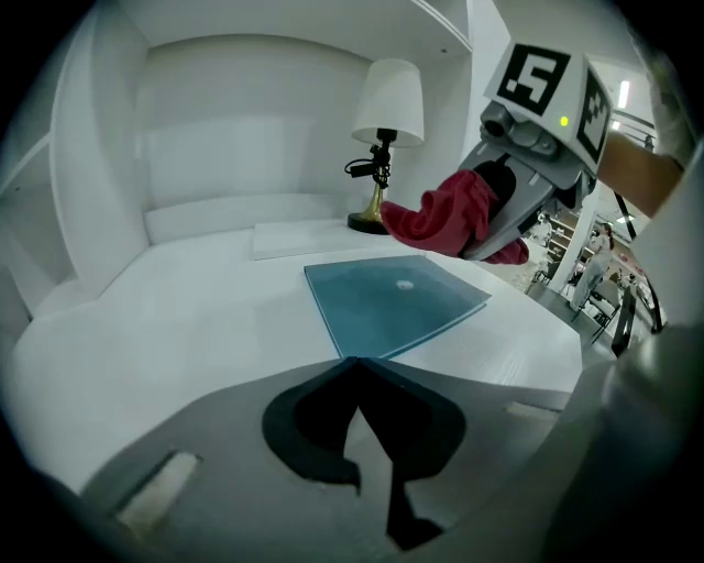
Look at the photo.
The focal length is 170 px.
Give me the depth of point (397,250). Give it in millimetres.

Around 327 millimetres

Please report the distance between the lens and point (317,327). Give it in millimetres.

Around 140 millimetres

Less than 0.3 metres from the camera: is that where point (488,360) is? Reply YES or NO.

YES

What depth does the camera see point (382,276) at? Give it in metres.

Around 0.211 metres

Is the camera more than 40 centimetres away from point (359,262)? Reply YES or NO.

NO

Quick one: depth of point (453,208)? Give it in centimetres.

Around 10.2 centimetres

